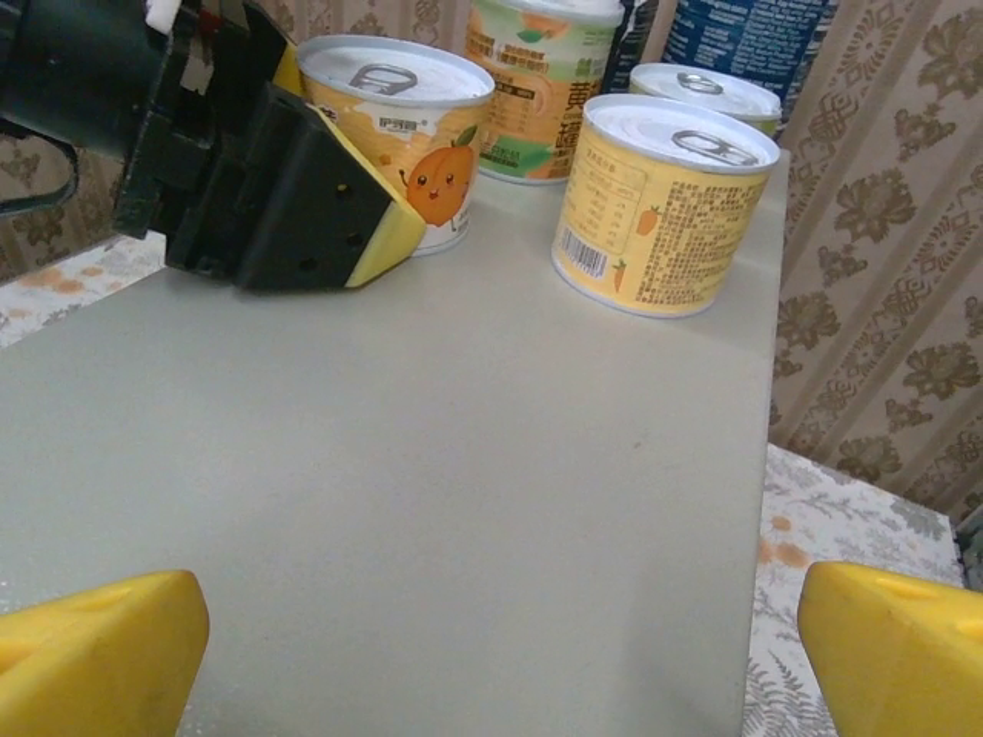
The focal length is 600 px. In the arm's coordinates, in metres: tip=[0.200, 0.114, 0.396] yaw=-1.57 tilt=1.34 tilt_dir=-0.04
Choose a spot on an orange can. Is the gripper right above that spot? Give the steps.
Orange can: pixel (403, 92)
Going straight down, the gripper lands at: (472, 697)
Offset right in the image: about -0.036 m
Offset up in the image: about 0.171 m
Image right, in the arm's axes = (cos(yaw), sin(yaw)) = (cos(-1.57), sin(-1.57)) = (0.001, -1.000)
Image up, in the arm's axes = (-sin(yaw), cos(yaw)) = (1.000, 0.001)
Move = offset right * image right + offset up * image up = -0.036 * (0.001, -1.000) + 0.171 * (1.000, 0.001) = (0.171, 0.036) m
Target = tip + move = (0.200, 0.114) + (0.171, 0.036) = (0.371, 0.150) m
Length of the move = sqrt(0.171^2 + 0.036^2) = 0.175 m
Lined up (within 0.02 m)? 0.175 >= 0.02, so no
